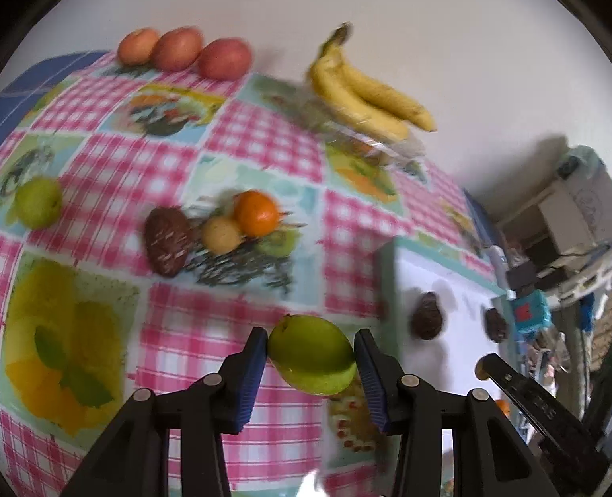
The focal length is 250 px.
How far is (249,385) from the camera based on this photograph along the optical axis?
0.07 m

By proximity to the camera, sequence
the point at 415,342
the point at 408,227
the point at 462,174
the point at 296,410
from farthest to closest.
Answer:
the point at 462,174 > the point at 408,227 > the point at 415,342 > the point at 296,410

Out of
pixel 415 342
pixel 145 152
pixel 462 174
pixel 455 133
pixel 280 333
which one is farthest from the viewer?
pixel 462 174

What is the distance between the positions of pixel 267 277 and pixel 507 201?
719mm

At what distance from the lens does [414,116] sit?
11.08 inches

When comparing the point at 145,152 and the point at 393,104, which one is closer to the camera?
the point at 145,152

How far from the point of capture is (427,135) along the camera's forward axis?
1.335 feet

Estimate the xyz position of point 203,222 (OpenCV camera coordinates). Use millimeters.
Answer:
(-73, -19, 162)

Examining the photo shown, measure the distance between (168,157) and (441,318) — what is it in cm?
27.0

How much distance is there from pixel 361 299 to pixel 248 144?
0.570 feet

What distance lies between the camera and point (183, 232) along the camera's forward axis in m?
0.13

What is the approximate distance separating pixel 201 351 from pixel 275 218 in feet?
0.32

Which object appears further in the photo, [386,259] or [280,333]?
[386,259]

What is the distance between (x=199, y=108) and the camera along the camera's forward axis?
0.21 meters

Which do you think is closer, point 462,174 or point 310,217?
point 310,217

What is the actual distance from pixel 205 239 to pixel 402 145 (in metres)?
0.26

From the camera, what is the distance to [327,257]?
0.649ft

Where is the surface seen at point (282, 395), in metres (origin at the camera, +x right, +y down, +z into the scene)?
(-0.015, 0.090, 0.130)

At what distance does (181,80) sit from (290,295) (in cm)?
30.8

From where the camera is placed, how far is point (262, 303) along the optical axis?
0.15 meters

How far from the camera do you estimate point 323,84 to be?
0.728 feet

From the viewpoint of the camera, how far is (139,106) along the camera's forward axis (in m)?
0.18

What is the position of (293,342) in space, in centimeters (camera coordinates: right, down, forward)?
(-0.5, 3.9, 9.8)
